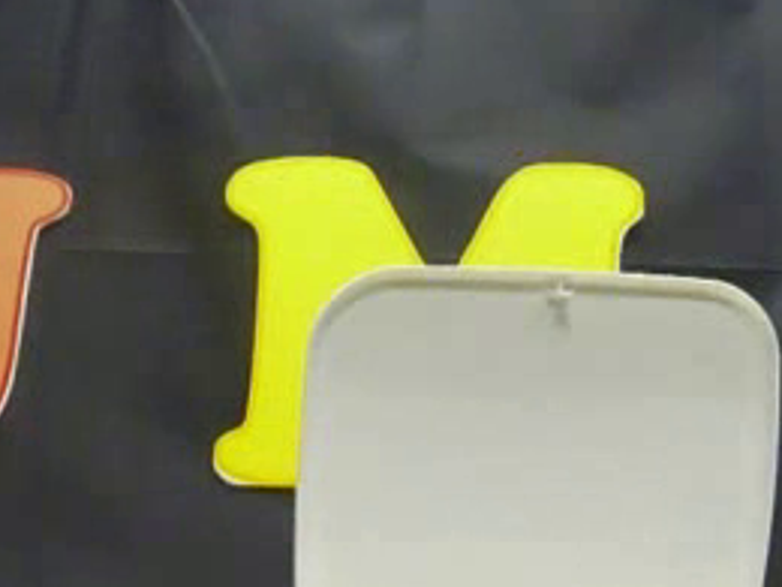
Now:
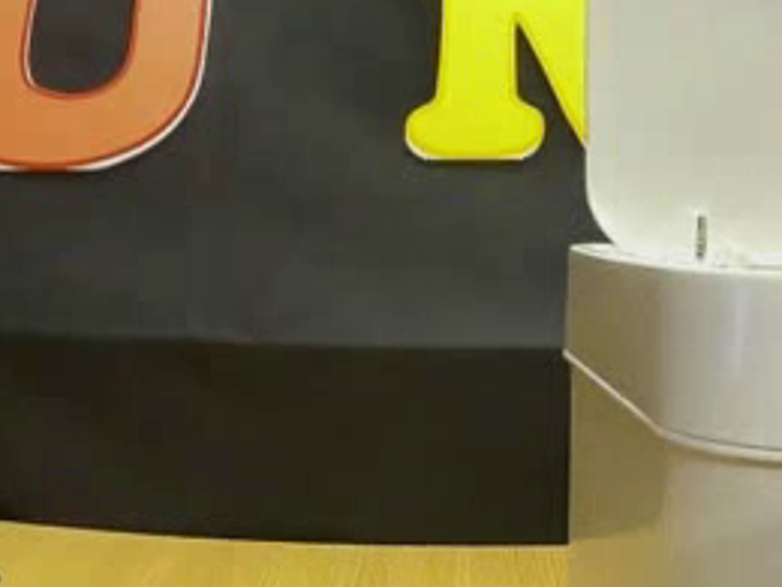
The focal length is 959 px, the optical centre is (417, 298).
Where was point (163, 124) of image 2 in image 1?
out of view
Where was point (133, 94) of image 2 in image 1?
out of view
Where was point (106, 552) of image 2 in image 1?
out of view
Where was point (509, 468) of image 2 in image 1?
out of view
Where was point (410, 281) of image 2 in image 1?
out of view
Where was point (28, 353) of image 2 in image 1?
out of view
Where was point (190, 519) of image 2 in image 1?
out of view
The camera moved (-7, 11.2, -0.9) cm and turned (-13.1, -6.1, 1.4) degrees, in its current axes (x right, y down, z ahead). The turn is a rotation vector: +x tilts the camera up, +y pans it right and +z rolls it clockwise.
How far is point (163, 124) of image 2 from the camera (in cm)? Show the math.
Match in image 1: out of view, so can't triangulate
Depth ~ 74.3 cm
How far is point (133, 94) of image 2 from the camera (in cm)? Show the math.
Match in image 1: out of view, so can't triangulate
Depth ~ 74.3 cm
